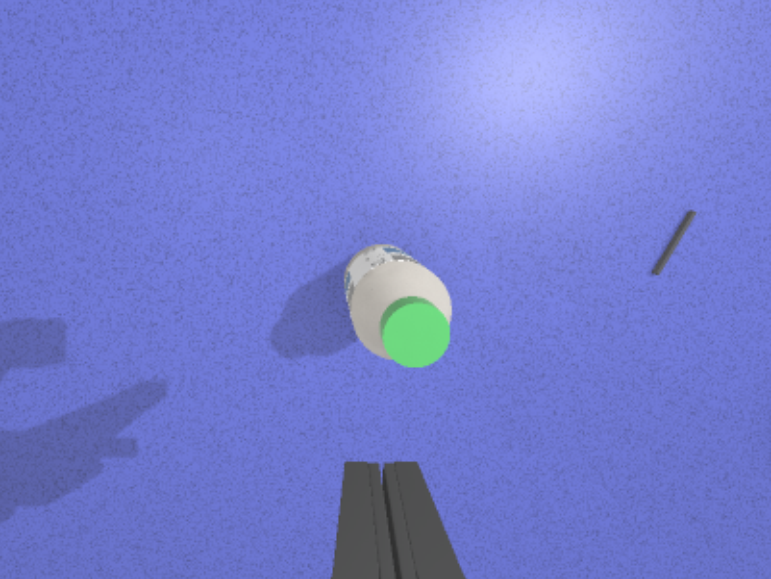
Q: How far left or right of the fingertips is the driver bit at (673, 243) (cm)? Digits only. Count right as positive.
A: +22.3
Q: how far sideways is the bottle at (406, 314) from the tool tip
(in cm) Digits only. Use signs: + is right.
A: +2.1
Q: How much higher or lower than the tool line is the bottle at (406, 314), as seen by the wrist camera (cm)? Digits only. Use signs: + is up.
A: +0.7
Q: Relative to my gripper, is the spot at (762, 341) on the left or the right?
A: right
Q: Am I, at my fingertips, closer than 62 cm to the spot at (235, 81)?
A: yes
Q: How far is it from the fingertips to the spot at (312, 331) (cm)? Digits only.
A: 23.7
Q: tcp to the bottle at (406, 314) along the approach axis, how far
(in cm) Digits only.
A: 11.0
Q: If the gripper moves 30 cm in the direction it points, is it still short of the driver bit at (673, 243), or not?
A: no
